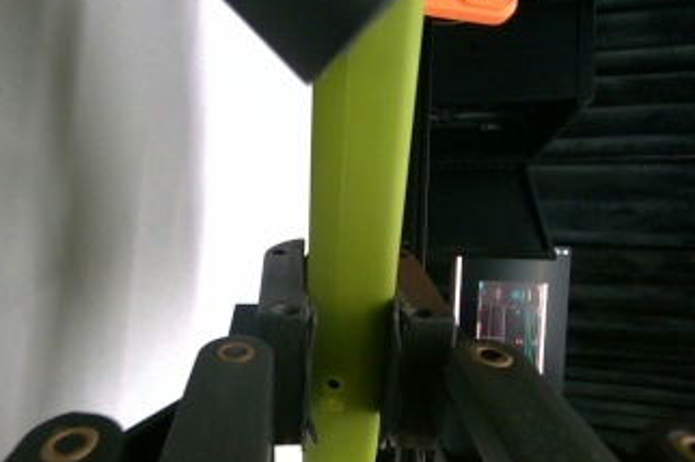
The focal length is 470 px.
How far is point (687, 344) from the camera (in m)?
2.636
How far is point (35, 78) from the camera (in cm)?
11.0
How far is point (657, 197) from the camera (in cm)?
259.1
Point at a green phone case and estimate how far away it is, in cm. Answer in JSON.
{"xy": [368, 85], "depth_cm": 7.0}
